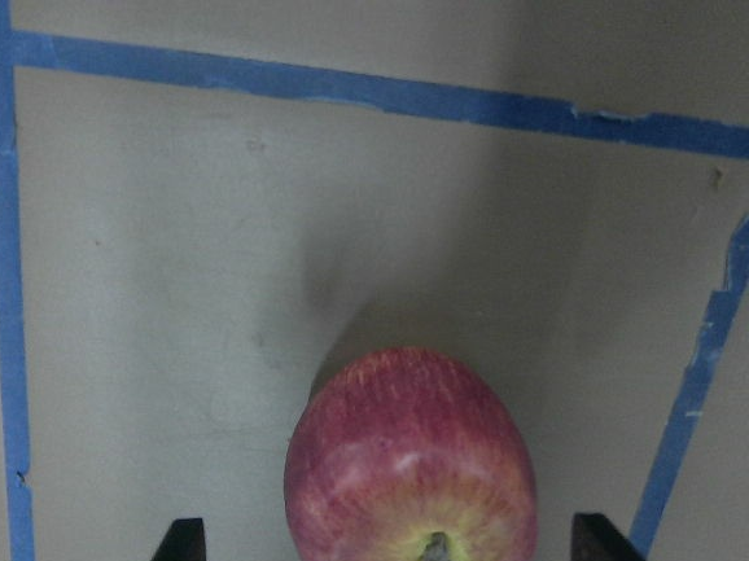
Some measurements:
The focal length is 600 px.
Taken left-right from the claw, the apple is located 0.6 cm right.
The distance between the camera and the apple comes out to 15.3 cm.
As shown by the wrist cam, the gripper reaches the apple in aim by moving up.
